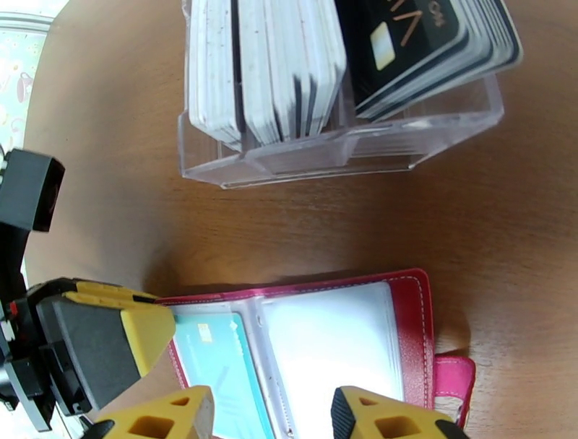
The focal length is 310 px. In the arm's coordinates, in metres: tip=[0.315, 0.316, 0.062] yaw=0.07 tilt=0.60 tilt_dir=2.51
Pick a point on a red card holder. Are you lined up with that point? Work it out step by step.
Red card holder: pixel (454, 374)
Spot straight below the gripper: (338, 338)
Offset right in the picture ≈ 0.056 m
Offset up in the picture ≈ -0.014 m
Picture right, in the arm's axes = (cos(yaw), sin(yaw)) = (cos(0.07), sin(0.07)) = (0.998, 0.070)
Picture up, in the arm's axes = (-sin(yaw), cos(yaw)) = (-0.070, 0.998)
Move = offset right × picture right + offset up × picture up = 0.056 × (0.998, 0.070) + (-0.014) × (-0.070, 0.998) = (0.057, -0.010) m
Goal = tip + move = (0.315, 0.316) + (0.057, -0.010) = (0.372, 0.306) m
Length of the move = √(0.057² + (-0.010)²) = 0.058 m
Lined up (within 0.02 m)? 0.058 ≥ 0.02, so no
